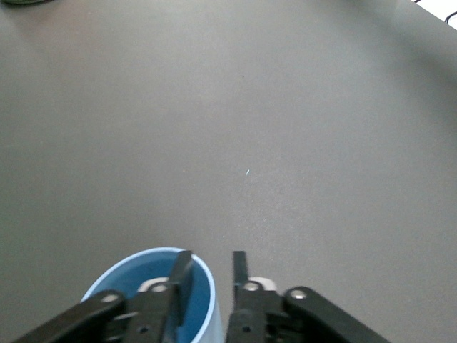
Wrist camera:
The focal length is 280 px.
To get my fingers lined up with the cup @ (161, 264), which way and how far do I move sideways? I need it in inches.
Left: 1.2in.
